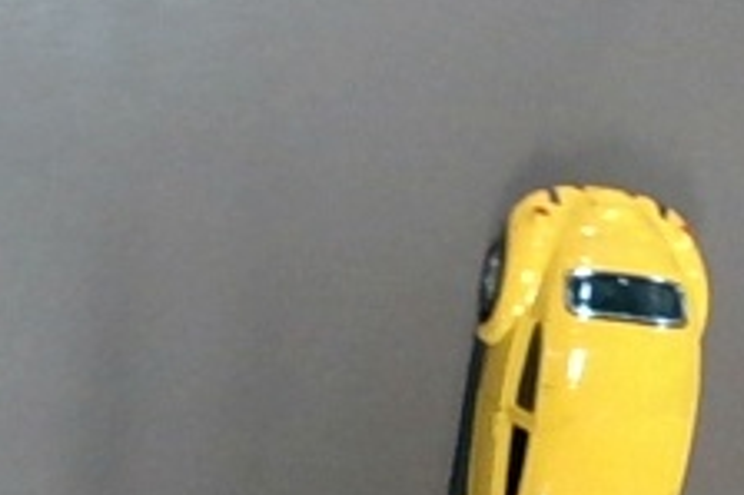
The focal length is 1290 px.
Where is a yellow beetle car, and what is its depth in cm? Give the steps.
Location: (596, 287)
Opposite edges: (464, 406), (691, 440)
Span in the image = √((691 - 464)² + (440 - 406)²) = 230 px
Actual span ≈ 5.1 cm
Distance from the camera = focal length × actual span / span in the image = 1290 × 5.1 / 230 = 28.6 cm
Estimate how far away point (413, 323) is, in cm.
29.1
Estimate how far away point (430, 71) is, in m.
0.277
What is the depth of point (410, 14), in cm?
27.4
